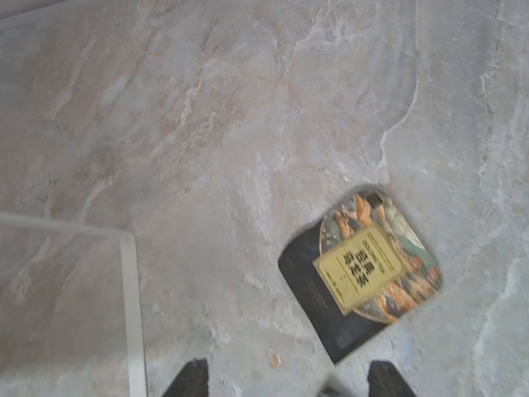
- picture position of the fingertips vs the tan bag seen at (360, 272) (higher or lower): Lower
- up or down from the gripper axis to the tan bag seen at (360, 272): Down
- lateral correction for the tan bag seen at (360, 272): Right
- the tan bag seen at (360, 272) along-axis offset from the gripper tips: 0.127 metres
